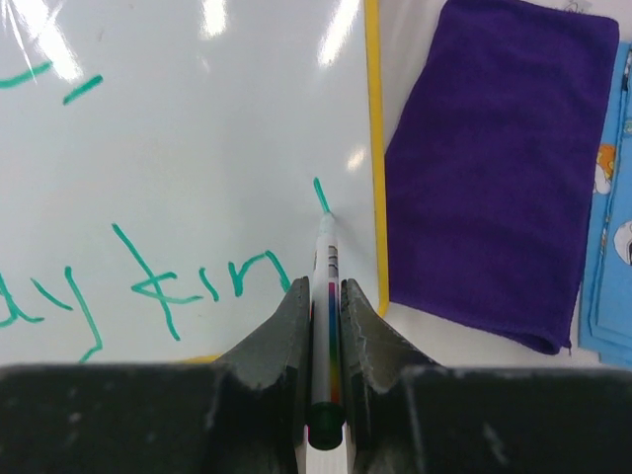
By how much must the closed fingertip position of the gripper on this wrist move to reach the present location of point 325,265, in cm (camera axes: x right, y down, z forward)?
(-0.1, -0.7, 0.2)

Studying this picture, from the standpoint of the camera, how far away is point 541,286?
0.269m

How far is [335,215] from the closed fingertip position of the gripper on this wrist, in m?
0.080

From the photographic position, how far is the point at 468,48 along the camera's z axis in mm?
342

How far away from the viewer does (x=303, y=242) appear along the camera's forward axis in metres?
0.230

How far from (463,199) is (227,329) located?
181 millimetres

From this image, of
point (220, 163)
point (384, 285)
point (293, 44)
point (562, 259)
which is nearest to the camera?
point (293, 44)

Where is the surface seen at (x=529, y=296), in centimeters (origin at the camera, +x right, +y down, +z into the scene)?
(13.7, 3.8, 26.7)

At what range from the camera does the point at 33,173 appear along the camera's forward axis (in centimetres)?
19.9

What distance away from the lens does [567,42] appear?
0.341m

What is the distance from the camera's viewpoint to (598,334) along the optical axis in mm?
264

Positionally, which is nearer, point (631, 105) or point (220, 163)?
point (220, 163)

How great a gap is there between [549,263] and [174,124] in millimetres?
242

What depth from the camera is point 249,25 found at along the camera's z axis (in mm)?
176

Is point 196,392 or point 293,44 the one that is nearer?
point 196,392

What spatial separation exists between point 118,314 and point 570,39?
0.394 meters

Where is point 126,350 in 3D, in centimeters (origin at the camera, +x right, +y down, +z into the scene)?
(-11.0, 6.6, 25.2)

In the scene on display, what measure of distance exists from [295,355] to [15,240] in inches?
7.73

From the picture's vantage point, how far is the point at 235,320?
250mm

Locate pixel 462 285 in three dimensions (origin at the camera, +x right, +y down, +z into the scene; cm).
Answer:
(9.6, 3.2, 27.4)

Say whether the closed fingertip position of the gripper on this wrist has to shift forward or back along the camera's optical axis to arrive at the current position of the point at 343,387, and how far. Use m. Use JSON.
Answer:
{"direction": "back", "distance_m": 0.056}

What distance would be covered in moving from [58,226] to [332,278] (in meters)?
0.151

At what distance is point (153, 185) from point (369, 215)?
0.357ft

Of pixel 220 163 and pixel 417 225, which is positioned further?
pixel 417 225

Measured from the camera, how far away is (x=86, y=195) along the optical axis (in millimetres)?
207

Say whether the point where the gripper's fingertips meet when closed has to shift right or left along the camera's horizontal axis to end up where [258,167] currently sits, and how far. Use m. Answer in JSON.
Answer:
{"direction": "left", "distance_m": 0.032}

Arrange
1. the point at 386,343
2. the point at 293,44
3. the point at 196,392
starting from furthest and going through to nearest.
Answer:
1. the point at 293,44
2. the point at 386,343
3. the point at 196,392
